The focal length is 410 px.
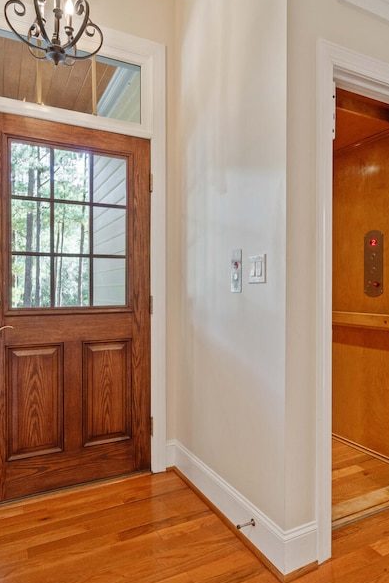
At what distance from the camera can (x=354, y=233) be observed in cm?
302

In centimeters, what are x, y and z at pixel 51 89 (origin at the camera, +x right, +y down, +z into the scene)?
(-80, -113, 241)

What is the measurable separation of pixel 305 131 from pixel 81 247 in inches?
55.2

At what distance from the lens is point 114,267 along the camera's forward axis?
2.55 meters

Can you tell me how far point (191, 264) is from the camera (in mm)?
2515

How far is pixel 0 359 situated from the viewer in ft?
7.35

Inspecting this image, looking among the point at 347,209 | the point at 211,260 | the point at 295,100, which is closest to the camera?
the point at 295,100

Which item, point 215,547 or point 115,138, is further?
point 115,138

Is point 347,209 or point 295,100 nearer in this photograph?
point 295,100

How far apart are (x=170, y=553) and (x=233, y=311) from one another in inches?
44.1

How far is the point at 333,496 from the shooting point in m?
2.26

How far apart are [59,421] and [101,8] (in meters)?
2.41

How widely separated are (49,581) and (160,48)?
289 cm

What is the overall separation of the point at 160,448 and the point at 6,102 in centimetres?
217

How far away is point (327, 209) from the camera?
172cm

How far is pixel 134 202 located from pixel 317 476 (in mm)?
1824

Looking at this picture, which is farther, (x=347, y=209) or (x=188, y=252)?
(x=347, y=209)

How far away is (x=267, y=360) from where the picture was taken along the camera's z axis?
1753 mm

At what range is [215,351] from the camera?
2.20m

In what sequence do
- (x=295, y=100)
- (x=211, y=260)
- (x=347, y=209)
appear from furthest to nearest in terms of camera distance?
(x=347, y=209) > (x=211, y=260) > (x=295, y=100)

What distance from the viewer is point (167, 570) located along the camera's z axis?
166cm

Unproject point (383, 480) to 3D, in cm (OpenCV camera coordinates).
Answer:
(114, 114, 242)

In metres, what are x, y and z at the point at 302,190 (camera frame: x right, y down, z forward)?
(0.44, -0.40, 1.68)
